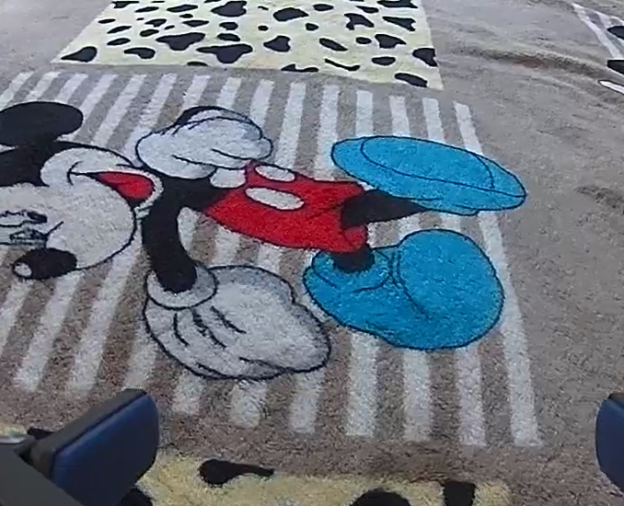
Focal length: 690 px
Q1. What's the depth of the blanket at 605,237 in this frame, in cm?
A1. 36.6 cm

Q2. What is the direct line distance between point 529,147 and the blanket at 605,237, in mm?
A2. 97 mm

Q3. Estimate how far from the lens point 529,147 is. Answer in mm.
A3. 437 mm

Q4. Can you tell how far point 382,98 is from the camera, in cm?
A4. 47.6 cm

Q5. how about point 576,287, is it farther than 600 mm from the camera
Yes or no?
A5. No

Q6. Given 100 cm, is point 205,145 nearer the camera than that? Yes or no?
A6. Yes

